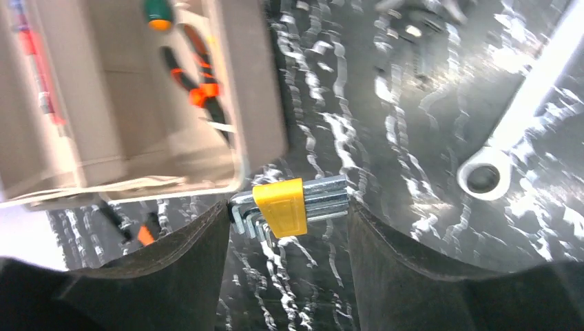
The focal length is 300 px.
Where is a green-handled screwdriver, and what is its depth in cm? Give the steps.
Pixel: (159, 13)
Edges: (146, 15), (173, 15)
Span in the image = 173 - 146 = 27 px
Real span ≈ 2.9 cm
Distance from the camera = focal length × real span / span in the image = 300 × 2.9 / 27 = 32.2 cm
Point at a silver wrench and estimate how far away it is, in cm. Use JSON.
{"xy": [489, 162], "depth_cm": 24.3}
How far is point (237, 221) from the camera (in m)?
0.142
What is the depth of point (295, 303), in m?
0.364
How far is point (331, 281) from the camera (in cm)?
33.5
